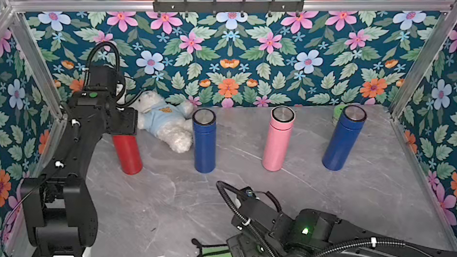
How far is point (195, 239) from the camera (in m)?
0.928
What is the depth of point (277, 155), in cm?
102.3
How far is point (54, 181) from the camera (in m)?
0.545
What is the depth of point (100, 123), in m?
0.669
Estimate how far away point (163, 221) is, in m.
0.960
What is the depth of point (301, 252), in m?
0.530
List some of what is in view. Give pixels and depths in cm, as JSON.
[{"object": "dark blue thermos", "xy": [204, 128], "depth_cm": 91.8}, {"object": "blue thermos", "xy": [344, 136], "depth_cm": 96.7}, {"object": "pink thermos", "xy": [277, 138], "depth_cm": 96.5}]
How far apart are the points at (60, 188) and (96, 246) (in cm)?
42.5
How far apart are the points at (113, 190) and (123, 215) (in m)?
0.085
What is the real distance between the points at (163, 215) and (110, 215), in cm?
14.6
